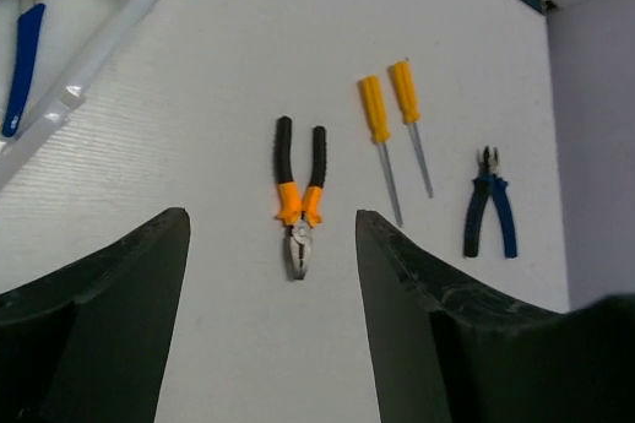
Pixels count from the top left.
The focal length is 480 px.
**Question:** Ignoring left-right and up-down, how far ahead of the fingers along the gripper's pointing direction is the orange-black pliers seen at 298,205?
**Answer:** Around 15.6 centimetres to go.

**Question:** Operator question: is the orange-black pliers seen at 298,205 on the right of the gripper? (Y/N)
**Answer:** Y

